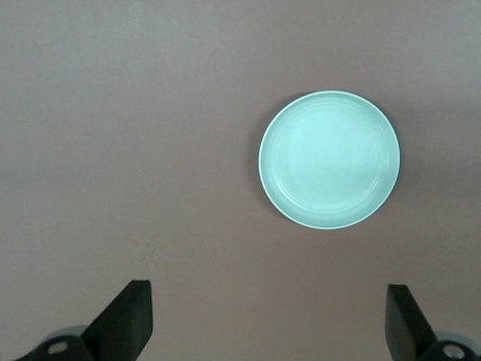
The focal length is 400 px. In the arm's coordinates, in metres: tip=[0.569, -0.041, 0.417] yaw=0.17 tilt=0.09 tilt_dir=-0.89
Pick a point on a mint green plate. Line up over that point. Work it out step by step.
Mint green plate: at (329, 149)
Going straight down, the gripper lands at: (274, 149)
Error right in the image ≈ 0.080 m
Error up in the image ≈ -0.004 m
Image right, in the arm's axes = (cos(yaw), sin(yaw)) = (cos(0.17), sin(0.17)) = (0.986, 0.169)
Image up, in the arm's axes = (-sin(yaw), cos(yaw)) = (-0.169, 0.986)
Move = error right × image right + error up × image up = 0.080 × (0.986, 0.169) + (-0.004) × (-0.169, 0.986) = (0.080, 0.010) m
Goal = tip + move = (0.569, -0.041) + (0.080, 0.010) = (0.649, -0.031) m
Length of the move = √(0.080² + 0.010²) = 0.081 m
Lined up already (within 0.02 m)? 0.081 ≥ 0.02, so no
